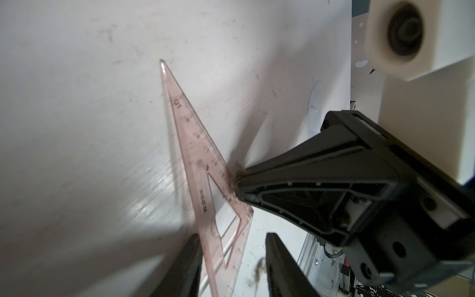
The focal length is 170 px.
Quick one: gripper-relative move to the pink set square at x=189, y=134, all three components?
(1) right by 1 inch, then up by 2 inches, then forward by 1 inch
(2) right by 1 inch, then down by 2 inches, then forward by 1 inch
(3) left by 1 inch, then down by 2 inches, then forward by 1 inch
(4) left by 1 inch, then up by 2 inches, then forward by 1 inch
(4)
